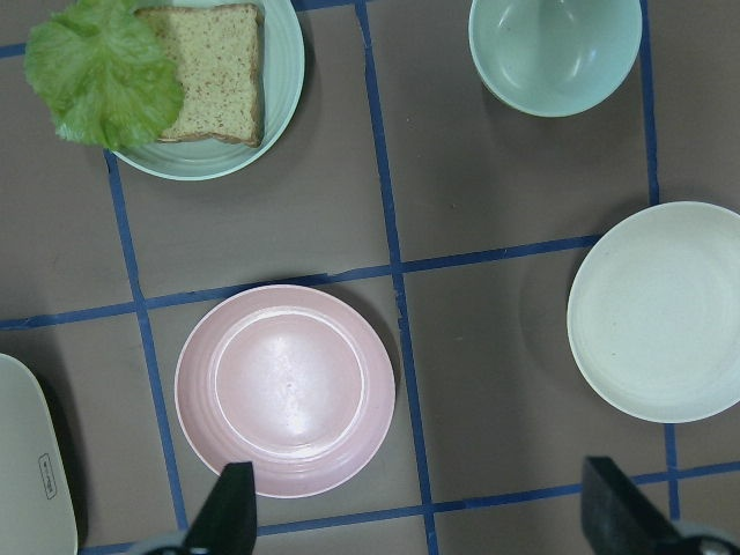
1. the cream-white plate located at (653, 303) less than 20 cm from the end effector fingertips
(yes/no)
no
